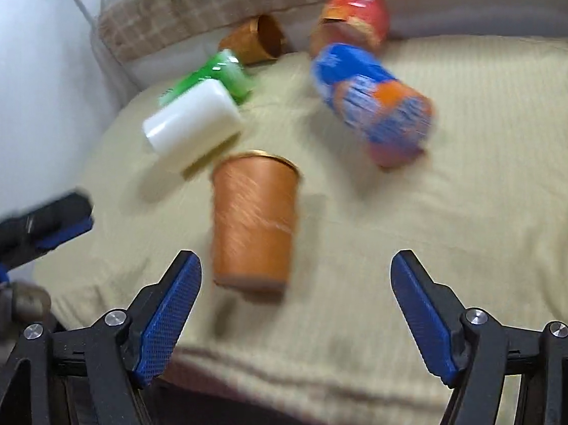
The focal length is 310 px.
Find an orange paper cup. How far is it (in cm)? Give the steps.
Position in the image: (255, 186)
Endpoints: (213, 221), (296, 221)
Size in pixels = 296 - 213 = 83 px
Actual size ≈ 5.5 cm
Depth = focal length * actual size / size in pixels = 310 * 5.5 / 83 = 20.5 cm
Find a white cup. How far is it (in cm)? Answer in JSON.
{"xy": [199, 120], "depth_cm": 30.2}
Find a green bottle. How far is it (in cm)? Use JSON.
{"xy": [225, 67], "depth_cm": 35.0}
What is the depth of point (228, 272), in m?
0.177
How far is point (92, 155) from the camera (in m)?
0.483
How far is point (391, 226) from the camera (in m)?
0.214
